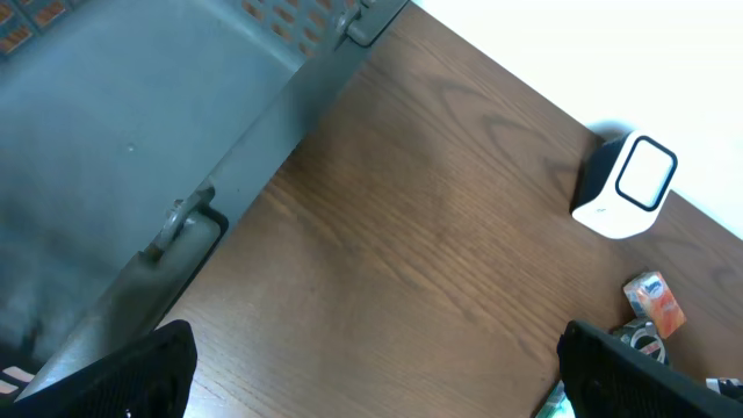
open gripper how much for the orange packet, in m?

Width-wise, the orange packet comes in at 0.055 meters.

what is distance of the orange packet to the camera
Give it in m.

The camera is separated from the orange packet by 0.491 meters.

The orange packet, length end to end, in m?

Measured along its longest side, the orange packet is about 0.081 meters.

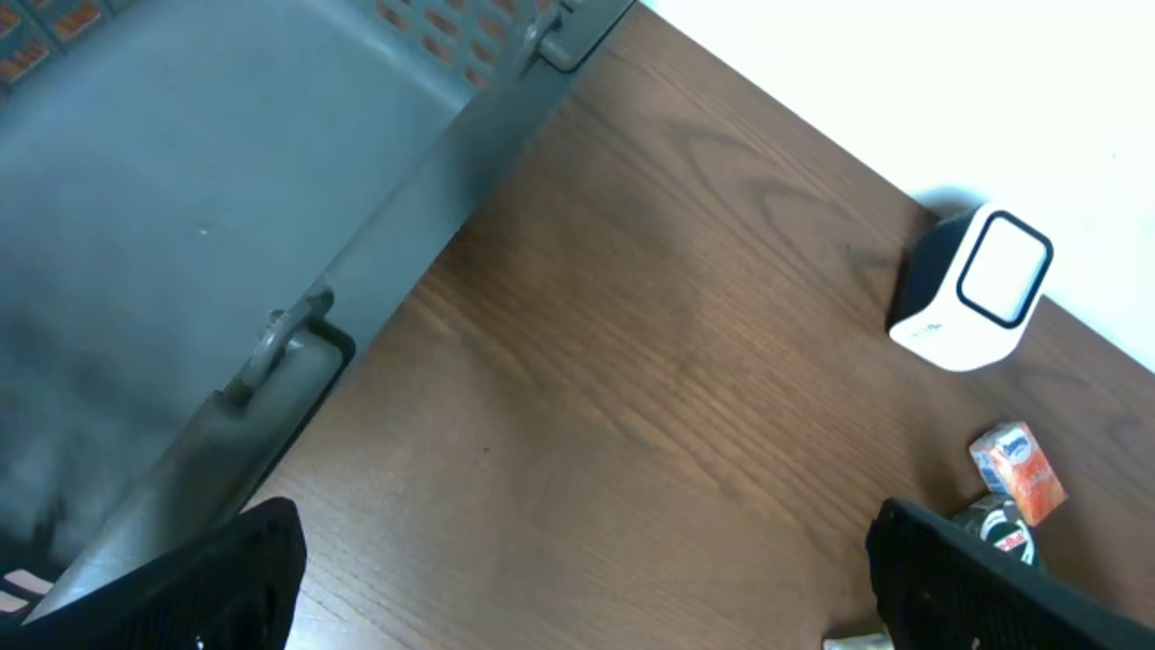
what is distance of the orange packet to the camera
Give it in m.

The camera is separated from the orange packet by 0.490 meters.

